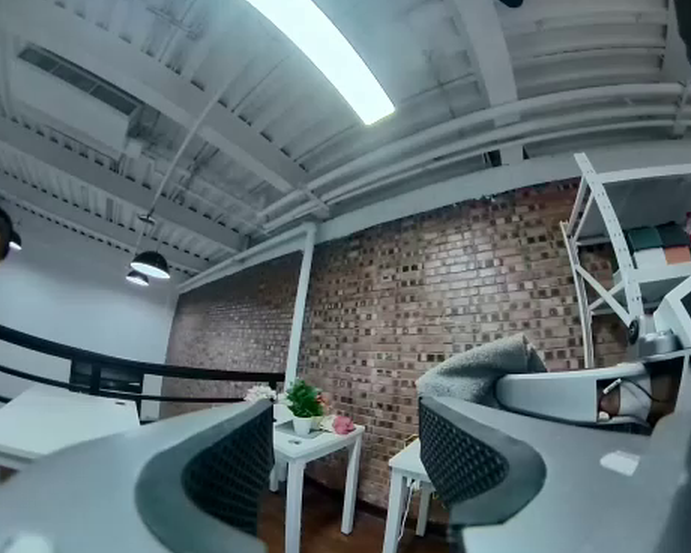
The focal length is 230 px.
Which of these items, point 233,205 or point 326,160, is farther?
point 233,205

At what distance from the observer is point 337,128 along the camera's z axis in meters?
1.772

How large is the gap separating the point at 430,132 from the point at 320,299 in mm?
1648

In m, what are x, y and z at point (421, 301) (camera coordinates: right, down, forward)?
(0.538, 0.173, 1.551)

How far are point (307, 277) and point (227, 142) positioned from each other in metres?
1.379

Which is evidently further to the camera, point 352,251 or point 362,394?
point 352,251

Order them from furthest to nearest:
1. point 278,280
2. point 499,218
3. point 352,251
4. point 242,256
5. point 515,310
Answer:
point 242,256 > point 278,280 > point 352,251 > point 499,218 > point 515,310

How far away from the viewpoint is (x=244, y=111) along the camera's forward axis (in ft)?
5.324

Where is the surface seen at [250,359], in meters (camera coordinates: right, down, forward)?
(-1.188, 1.022, 2.591)

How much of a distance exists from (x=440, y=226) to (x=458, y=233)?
0.531ft

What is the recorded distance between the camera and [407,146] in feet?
4.669

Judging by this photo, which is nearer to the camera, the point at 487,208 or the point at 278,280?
the point at 487,208

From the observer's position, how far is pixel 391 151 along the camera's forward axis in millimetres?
1482

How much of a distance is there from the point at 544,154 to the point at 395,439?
247.1cm

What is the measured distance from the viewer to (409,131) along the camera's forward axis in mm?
1712

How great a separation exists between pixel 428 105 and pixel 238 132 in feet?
5.055

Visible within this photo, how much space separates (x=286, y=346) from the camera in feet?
7.453

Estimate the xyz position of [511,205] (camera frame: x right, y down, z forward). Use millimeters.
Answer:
(1160, -519, 1353)

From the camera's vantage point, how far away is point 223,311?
136.31 inches

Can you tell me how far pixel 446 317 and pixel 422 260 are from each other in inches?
18.63

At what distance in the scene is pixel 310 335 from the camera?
209.5cm

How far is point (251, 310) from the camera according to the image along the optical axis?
9.543 ft

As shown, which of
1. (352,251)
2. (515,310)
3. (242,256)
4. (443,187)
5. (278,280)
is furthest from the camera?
(242,256)
